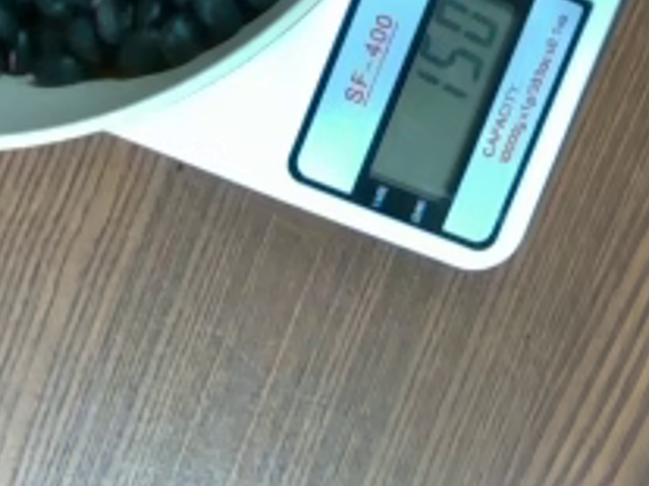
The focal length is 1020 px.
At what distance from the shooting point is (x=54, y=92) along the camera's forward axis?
0.673 feet

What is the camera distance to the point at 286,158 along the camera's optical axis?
25.1 centimetres

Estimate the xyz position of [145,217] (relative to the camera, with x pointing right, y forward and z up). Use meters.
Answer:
(-0.046, 0.275, 0.007)

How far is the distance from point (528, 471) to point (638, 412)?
3.5 centimetres

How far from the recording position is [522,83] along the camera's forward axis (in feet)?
0.820

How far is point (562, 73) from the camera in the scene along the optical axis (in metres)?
0.250

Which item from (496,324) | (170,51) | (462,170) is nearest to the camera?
(170,51)

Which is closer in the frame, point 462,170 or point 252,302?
point 462,170

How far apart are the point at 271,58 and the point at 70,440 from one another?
0.389 feet

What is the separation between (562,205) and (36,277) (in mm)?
141

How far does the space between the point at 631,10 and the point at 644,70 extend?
0.053ft

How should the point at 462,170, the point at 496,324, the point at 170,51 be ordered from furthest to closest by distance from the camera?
the point at 496,324
the point at 462,170
the point at 170,51

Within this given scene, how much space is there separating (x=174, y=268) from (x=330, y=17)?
80 millimetres

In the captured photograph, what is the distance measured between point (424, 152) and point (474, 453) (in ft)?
0.285

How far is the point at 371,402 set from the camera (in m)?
0.279

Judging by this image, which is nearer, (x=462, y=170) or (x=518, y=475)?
(x=462, y=170)

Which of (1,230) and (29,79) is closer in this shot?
(29,79)

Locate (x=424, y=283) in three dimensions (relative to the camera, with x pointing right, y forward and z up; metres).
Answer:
(0.028, 0.274, -0.011)

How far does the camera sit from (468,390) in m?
0.278

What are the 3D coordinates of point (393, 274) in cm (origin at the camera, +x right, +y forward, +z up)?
(1.9, 27.4, -0.8)

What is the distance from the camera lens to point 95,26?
207 mm

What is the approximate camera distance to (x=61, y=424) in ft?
0.931

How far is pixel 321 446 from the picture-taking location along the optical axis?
0.282 m
